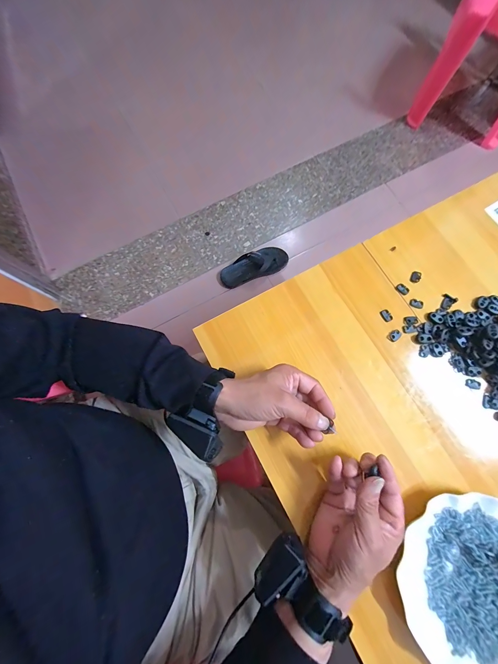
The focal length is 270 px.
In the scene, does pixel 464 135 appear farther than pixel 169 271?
Yes

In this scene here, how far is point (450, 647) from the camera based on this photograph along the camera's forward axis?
28.8 cm

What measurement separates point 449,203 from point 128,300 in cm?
89.9

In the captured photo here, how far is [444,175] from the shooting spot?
109.1cm

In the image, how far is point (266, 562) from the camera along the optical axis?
29.8 centimetres

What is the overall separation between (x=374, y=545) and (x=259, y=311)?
0.29 meters

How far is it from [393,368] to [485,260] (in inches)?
9.44

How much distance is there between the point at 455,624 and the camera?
295 mm

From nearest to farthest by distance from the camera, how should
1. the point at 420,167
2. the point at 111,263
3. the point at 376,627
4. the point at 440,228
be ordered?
1. the point at 376,627
2. the point at 440,228
3. the point at 111,263
4. the point at 420,167

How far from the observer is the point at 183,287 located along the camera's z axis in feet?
3.10

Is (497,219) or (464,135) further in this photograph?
(464,135)

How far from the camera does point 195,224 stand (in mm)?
1006

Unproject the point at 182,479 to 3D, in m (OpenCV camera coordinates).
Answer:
(-0.097, 0.217, 0.392)

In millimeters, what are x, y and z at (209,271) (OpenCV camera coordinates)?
(-143, -217, 958)

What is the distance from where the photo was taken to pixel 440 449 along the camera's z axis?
1.138 feet

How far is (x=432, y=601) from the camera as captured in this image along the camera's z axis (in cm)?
30.2

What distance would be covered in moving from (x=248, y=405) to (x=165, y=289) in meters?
0.75

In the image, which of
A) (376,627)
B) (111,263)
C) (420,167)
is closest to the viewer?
(376,627)

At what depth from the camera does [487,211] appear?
0.44 m

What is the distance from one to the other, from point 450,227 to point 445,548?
451mm

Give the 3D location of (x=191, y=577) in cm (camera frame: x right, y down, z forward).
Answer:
(-7.9, 33.8, 36.8)

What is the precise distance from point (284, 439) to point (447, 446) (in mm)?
213

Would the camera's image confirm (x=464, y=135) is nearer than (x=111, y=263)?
No
